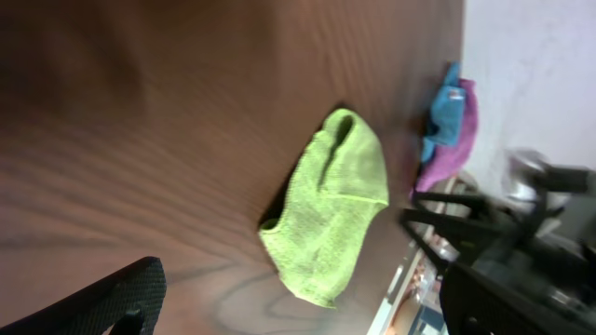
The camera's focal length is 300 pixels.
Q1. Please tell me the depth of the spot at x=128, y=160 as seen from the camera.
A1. 15.5 centimetres

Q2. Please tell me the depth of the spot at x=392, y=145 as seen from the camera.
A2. 48.3 centimetres

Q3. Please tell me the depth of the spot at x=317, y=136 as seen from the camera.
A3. 28.7 centimetres

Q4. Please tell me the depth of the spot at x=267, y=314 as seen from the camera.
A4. 34.4 centimetres

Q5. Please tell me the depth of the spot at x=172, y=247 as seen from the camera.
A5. 19.9 centimetres

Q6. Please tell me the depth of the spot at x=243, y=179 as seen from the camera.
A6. 23.0 centimetres

